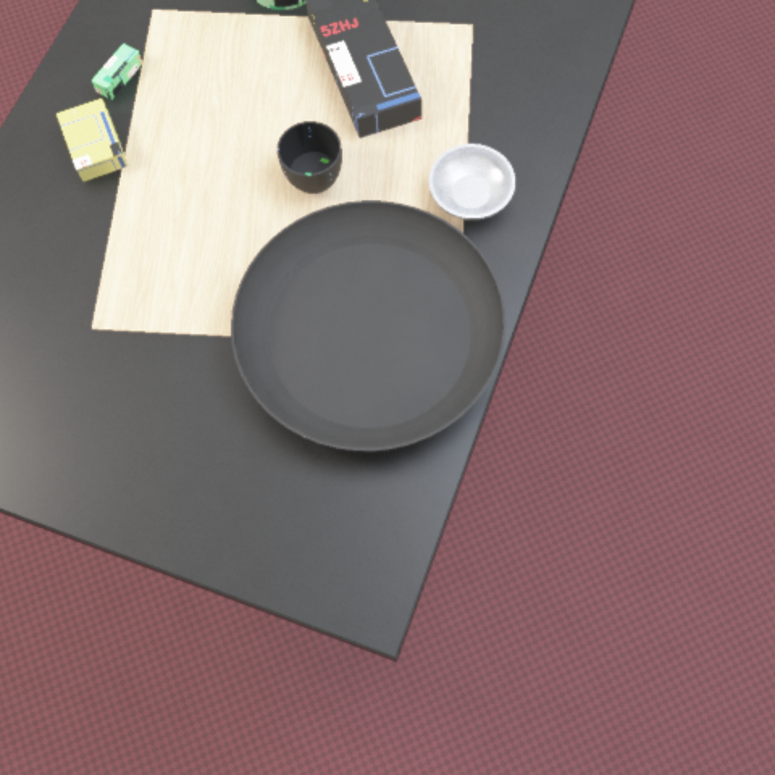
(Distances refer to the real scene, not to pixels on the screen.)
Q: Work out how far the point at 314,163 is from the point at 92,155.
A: 0.225 m
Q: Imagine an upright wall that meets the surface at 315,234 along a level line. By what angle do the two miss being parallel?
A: 48°
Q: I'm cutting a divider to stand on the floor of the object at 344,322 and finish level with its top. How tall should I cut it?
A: 0.030 m
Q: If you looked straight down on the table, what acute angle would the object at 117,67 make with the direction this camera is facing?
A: 35°
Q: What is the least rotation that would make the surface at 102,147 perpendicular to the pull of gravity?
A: 0°
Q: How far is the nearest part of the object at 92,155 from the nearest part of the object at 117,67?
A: 0.016 m
